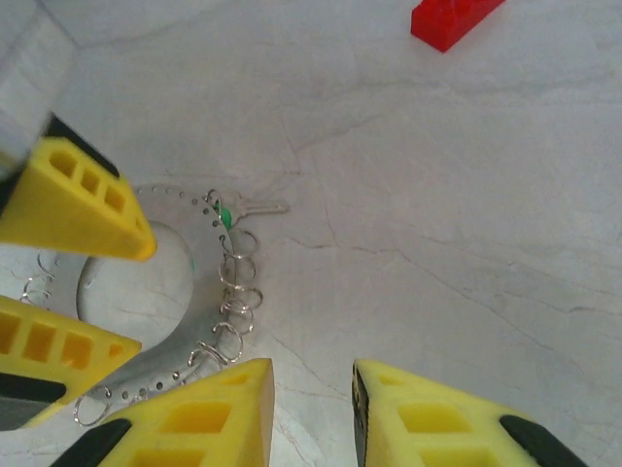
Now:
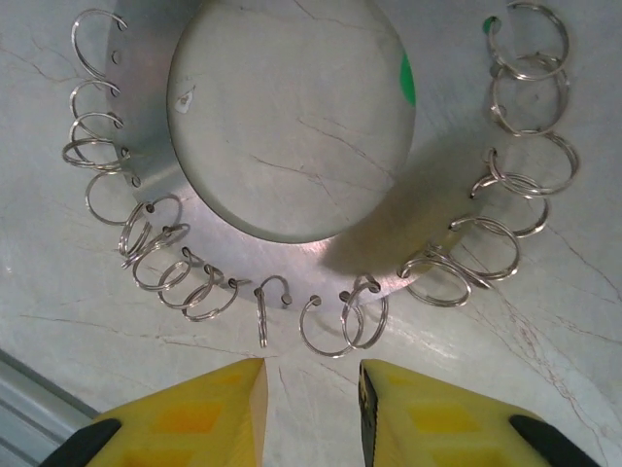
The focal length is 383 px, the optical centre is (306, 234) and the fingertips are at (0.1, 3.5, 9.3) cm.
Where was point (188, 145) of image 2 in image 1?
[86, 305]
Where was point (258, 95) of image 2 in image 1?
[127, 277]
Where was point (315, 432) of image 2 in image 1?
out of view
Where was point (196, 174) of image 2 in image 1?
[88, 320]
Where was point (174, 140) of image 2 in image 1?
[78, 303]
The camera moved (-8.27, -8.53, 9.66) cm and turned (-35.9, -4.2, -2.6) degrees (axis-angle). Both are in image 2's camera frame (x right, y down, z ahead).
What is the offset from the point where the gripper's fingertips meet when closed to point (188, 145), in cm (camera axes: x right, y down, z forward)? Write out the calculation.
Match in image 1: (86, 305)
Lens distortion: small
Corrected for the turn = (86, 305) rotated by (35.9, 4.2, 2.6) degrees = (106, 44)
Parallax in y = 44 − 145 = -101 px
Pixels from centre = 44 − 234 = -190 px
Depth = (focal length × move down − pixels from centre × move ahead) ÷ parallax = (383 × (-8.53) − (-190) × 9.66) ÷ (-101) = (-3266.99 − (-1835.4)) ÷ (-101) = -1431.59 ÷ (-101) = 14.2 cm
Right of the camera = (x − centre x) × depth ÷ focal length = (188 − 306) × 14.2 ÷ 383 = -4.4 cm
Down from the camera = (y − centre y) × depth ÷ focal length = (145 − 234) × 14.2 ÷ 383 = -3.3 cm
From the fingertips = (right, down, depth) − fingertips = (-4.4, -3.3, 14.2) − (0.1, 3.5, 9.3) = (-4.5, -6.8, 4.9) cm
If I closed now, would that point be between the fingertips? no
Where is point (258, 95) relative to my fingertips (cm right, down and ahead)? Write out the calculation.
Match in image 1: (127, 277)
Lens distortion: small
Corrected for the turn = (127, 277) rotated by (35.9, 4.2, 2.6) degrees = (142, 11)
Parallax in x = 142 − 258 = -116 px
Pixels from centre = 142 − 306 = -164 px
Depth = (focal length × move right − pixels from centre × move ahead) ÷ parallax = (383 × (-8.27) − (-164) × 9.66) ÷ (-116) = (-3167.41 − (-1584.24)) ÷ (-116) = -1583.17 ÷ (-116) = 13.6 cm
Right of the camera = (x − centre x) × depth ÷ focal length = (258 − 306) × 13.6 ÷ 383 = -1.7 cm
Down from the camera = (y − centre y) × depth ÷ focal length = (95 − 234) × 13.6 ÷ 383 = -4.9 cm
From the fingertips = (right, down, depth) − fingertips = (-1.7, -4.9, 13.6) − (0.1, 3.5, 9.3) = (-1.8, -8.4, 4.3) cm
If I closed now, would that point be between the fingertips? no
